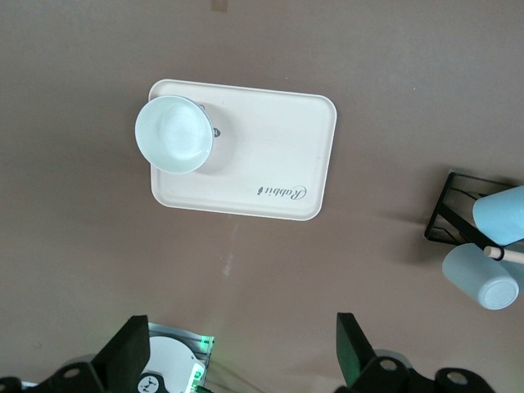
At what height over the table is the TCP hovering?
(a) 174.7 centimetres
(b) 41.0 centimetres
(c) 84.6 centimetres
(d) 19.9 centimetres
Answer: b
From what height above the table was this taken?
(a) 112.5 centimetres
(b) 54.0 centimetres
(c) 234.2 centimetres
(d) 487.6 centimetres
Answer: b
